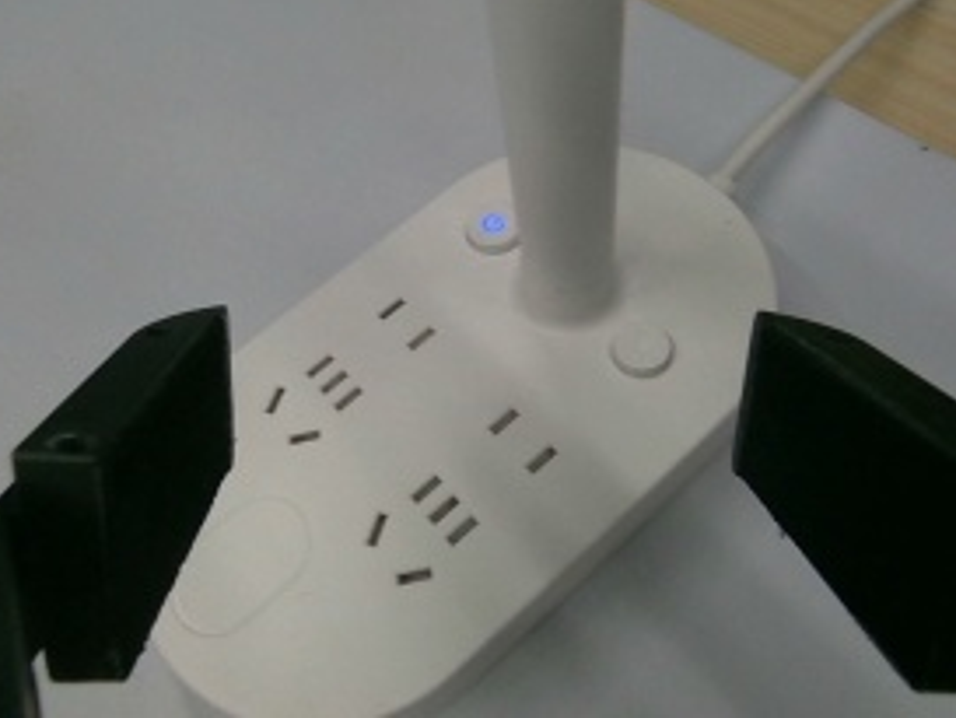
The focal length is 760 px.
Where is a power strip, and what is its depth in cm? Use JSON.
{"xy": [467, 443], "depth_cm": 17.9}
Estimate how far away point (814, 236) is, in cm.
22.2
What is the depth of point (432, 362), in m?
0.192
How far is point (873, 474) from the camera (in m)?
0.076
